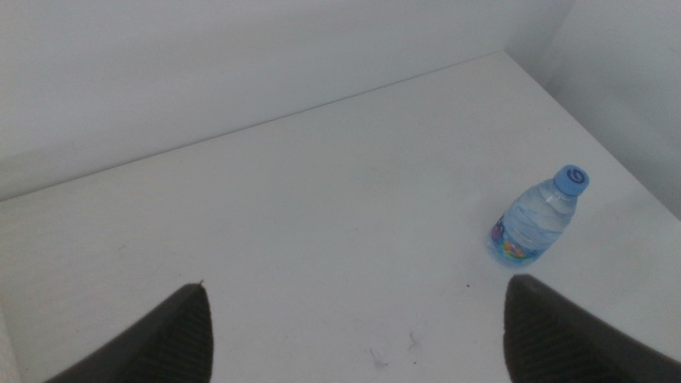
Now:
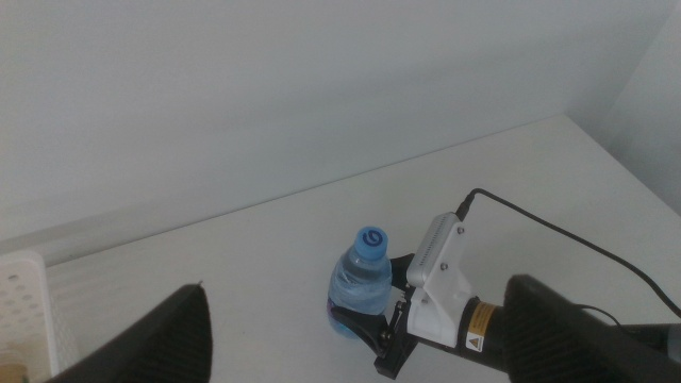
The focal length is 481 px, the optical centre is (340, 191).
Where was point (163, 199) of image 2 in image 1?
[86, 142]
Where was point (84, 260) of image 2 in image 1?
[5, 209]
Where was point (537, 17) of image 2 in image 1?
out of view
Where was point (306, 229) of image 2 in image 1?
[246, 171]
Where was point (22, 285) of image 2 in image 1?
out of view
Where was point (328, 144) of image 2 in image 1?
[265, 81]
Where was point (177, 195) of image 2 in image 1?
[102, 137]
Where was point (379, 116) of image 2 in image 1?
[318, 51]
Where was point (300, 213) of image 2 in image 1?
[239, 154]
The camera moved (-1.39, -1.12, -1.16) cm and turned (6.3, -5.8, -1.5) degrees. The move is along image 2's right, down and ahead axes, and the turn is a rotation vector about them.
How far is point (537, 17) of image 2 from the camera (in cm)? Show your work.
Same point in image 1: out of view, so can't triangulate
Depth by eye: about 67.4 cm
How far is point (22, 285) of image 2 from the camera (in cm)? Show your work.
Same point in image 1: out of view, so can't triangulate
Depth by eye: about 46.0 cm
